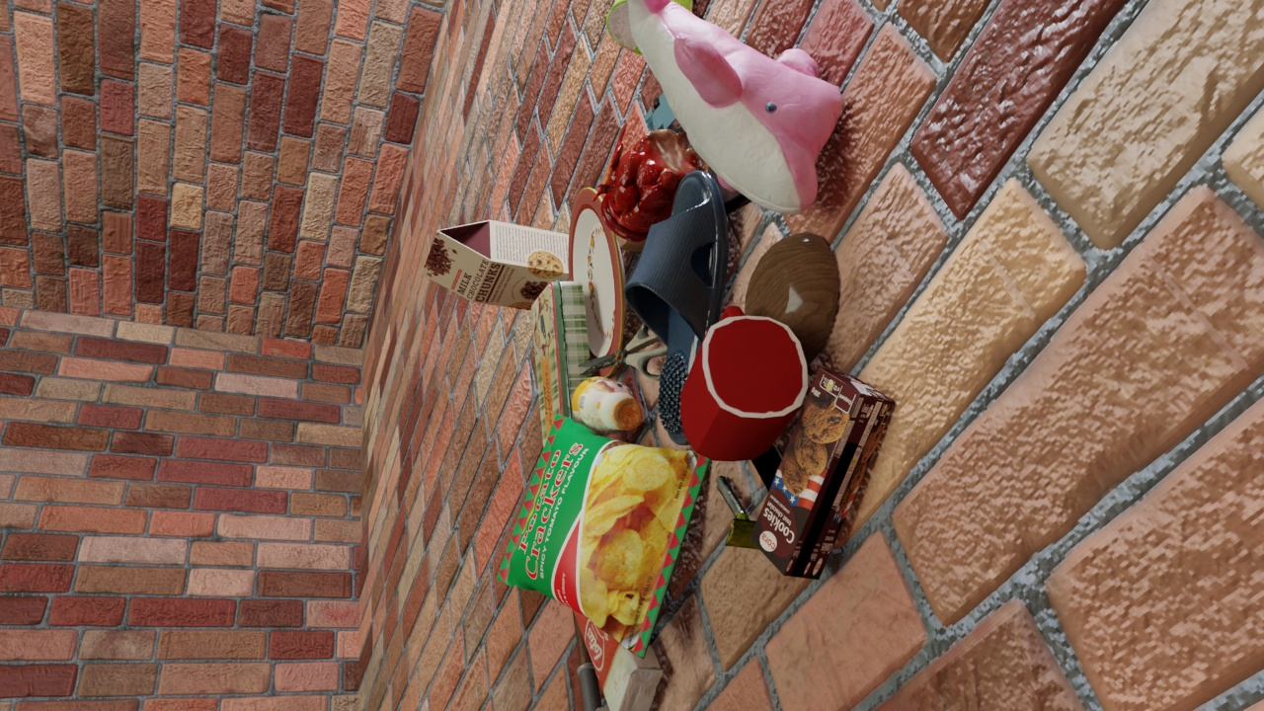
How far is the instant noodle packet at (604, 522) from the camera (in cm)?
93.0
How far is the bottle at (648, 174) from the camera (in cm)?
95.1
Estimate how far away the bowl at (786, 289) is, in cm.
74.1
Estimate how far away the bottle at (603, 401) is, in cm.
101.2
